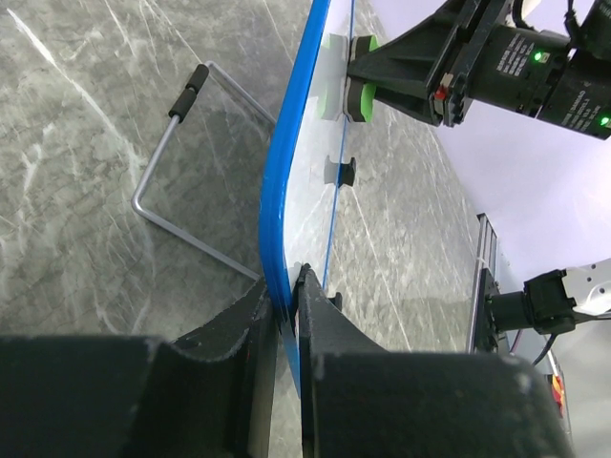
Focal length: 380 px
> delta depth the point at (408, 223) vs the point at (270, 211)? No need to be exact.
17 in, approximately.
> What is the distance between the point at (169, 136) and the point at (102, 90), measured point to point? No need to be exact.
2 in or so.
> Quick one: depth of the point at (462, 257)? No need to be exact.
Maybe 26 in.
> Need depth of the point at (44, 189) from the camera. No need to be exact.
Its depth is about 7 in.
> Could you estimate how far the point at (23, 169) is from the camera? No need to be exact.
Estimated at 7 in.
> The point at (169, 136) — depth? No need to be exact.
Around 10 in.
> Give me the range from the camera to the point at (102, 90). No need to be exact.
The depth is 9 in.
